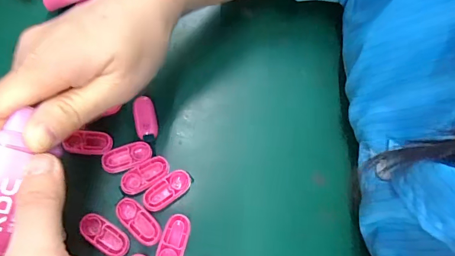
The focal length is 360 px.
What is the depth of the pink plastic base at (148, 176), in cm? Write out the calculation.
Opposite edges: (122, 192), (166, 159)
Actual size ≈ 3.7 cm
Apparent size = √((166 − 122)² + (192 − 159)²) = 55 px
Distance = focal length × actual size ÷ apparent size = 360 × 3.7 ÷ 55 = 24.2 cm
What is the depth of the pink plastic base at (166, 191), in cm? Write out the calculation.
Opposite edges: (144, 207), (189, 174)
Actual size ≈ 3.6 cm
Apparent size = √((189 − 144)² + (207 − 174)²) = 56 px
Distance = focal length × actual size ÷ apparent size = 360 × 3.6 ÷ 56 = 23.1 cm
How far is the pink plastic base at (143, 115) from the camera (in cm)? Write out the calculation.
Opposite edges: (140, 96), (147, 138)
Actual size ≈ 3.1 cm
Apparent size = √((147 − 140)² + (138 − 96)²) = 43 px
Distance = focal length × actual size ÷ apparent size = 360 × 3.1 ÷ 43 = 26.0 cm
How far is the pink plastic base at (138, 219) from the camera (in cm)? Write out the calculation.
Opposite edges: (118, 202), (158, 242)
Actual size ≈ 3.6 cm
Apparent size = √((158 − 118)² + (242 − 202)²) = 57 px
Distance = focal length × actual size ÷ apparent size = 360 × 3.6 ÷ 57 = 22.7 cm
